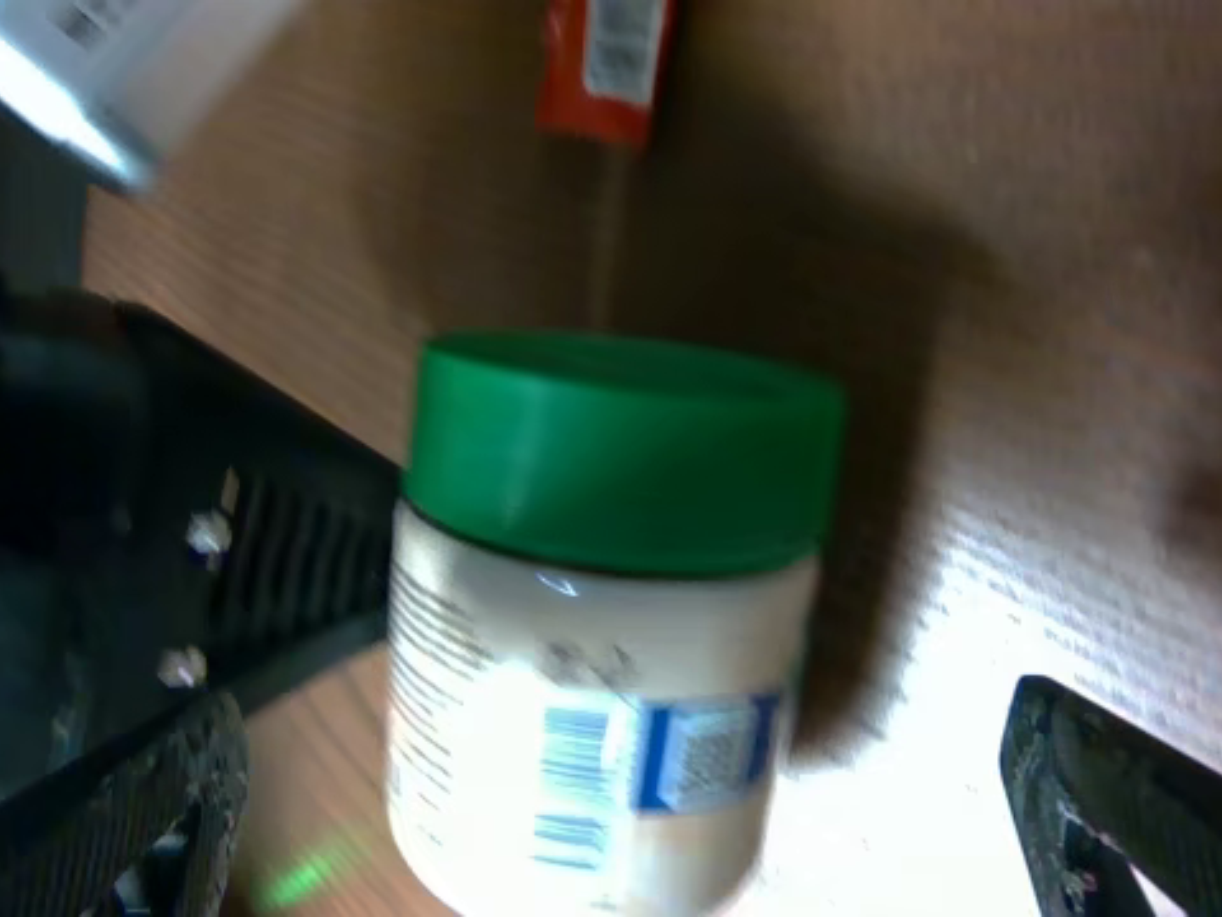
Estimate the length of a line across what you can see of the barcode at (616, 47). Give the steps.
Actual span ≈ 1.4 cm
Edge pixels: (586, 44), (657, 53)
Span in the image = √((657 - 586)² + (53 - 44)²) = 72 px
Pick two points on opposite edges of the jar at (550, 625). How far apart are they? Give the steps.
Actual span ≈ 6.2 cm
Edge pixels: (390, 603), (798, 661)
Span in the image = √((798 - 390)² + (661 - 603)²) = 412 px
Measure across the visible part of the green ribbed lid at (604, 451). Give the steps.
Actual span ≈ 6.2 cm
Edge pixels: (415, 427), (833, 482)
Span in the image = √((833 - 415)² + (482 - 427)²) = 422 px
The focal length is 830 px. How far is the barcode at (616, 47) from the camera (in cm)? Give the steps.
Distance = focal length × actual span / span in the image = 830 × 1.4 / 72 = 16.1 cm
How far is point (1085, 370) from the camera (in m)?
0.121
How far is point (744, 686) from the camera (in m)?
0.116
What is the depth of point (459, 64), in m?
0.192
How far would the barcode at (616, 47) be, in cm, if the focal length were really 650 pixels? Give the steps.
Distance = focal length × actual span / span in the image = 650 × 1.4 / 72 = 12.6 cm
